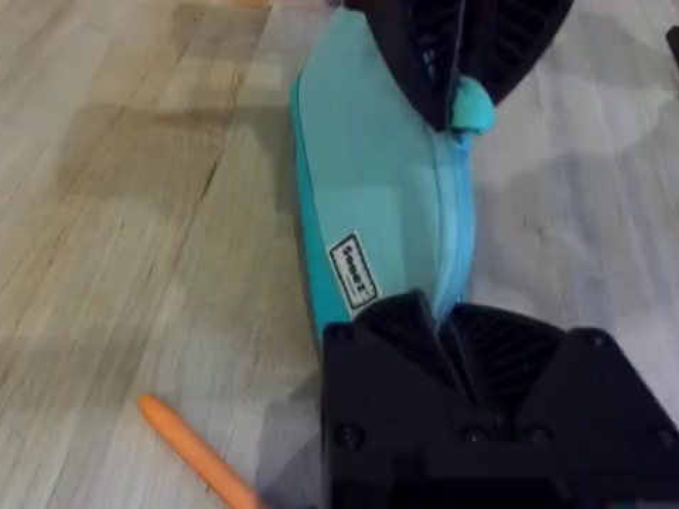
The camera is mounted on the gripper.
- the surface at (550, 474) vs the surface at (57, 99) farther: The surface at (57, 99)
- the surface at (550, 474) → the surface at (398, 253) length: 0.13m
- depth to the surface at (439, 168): 0.21m
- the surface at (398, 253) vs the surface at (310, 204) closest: The surface at (398, 253)
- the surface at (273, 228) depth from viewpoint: 0.29m
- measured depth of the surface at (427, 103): 0.19m
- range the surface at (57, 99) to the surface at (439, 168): 0.24m
